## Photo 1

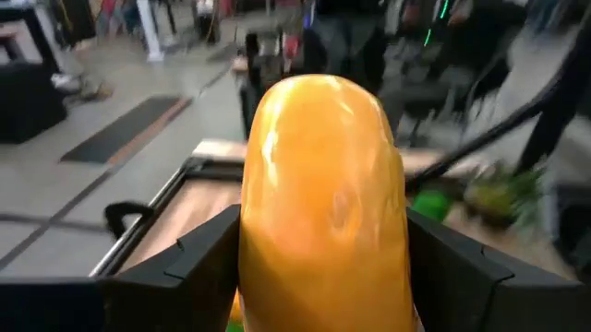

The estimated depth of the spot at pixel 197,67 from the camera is 4.5 m.
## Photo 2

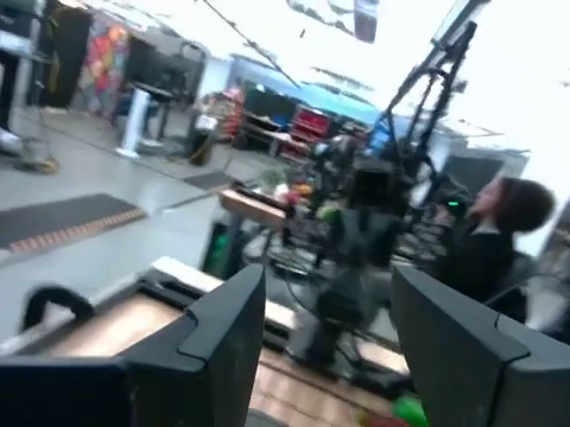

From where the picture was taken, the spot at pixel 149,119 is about 5.6 m away.
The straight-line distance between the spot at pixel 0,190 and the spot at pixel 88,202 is 0.6 m.
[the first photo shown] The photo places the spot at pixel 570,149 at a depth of 2.3 m.
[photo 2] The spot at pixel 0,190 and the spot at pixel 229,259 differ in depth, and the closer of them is the spot at pixel 229,259.
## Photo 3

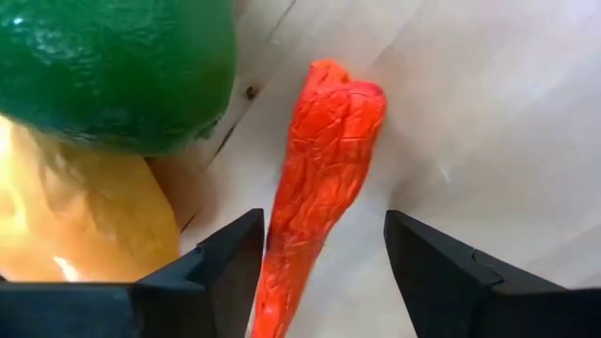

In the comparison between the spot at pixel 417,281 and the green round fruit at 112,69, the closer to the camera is the green round fruit at 112,69.
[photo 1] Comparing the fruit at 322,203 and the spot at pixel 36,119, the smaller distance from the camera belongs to the fruit at 322,203.
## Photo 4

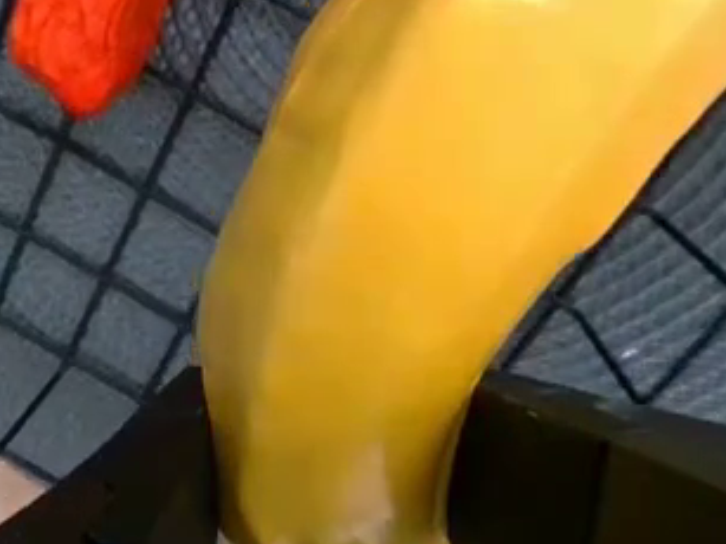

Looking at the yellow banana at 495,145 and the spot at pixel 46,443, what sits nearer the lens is the yellow banana at 495,145.
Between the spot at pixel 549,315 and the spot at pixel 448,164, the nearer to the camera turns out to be the spot at pixel 448,164.
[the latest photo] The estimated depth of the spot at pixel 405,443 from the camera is 0.1 m.
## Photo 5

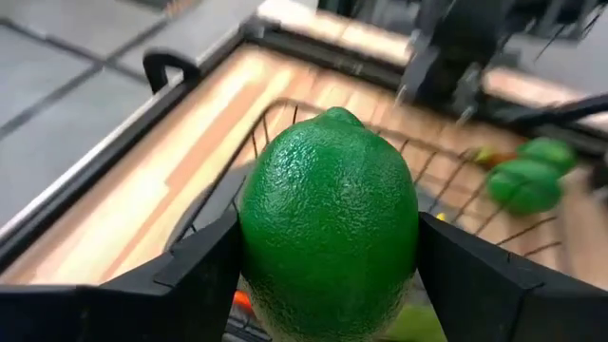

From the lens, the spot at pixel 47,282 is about 0.3 m away.
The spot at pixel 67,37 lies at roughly 1.9 m from the camera.
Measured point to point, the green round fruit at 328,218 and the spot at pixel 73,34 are 2.5 m apart.
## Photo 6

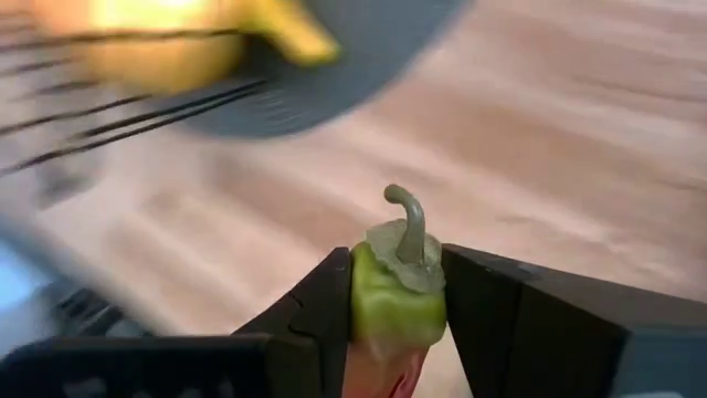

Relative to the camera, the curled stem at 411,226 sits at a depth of 0.1 m.
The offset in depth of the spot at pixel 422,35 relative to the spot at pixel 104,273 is -0.2 m.
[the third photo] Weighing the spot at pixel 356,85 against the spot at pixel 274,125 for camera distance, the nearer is the spot at pixel 356,85.
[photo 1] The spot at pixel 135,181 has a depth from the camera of 2.1 m.
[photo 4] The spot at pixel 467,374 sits 0.1 m from the camera.
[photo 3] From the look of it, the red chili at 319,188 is 0.1 m from the camera.
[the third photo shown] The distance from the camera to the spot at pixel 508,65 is 0.1 m.
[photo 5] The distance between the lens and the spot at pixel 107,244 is 0.3 m.
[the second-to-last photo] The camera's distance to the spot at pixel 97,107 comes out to 1.6 m.
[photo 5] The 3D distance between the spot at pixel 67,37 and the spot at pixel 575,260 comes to 2.6 m.
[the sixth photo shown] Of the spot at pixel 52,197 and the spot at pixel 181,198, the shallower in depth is the spot at pixel 181,198.
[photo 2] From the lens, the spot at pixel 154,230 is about 3.3 m away.
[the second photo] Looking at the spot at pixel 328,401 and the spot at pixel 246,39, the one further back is the spot at pixel 246,39.
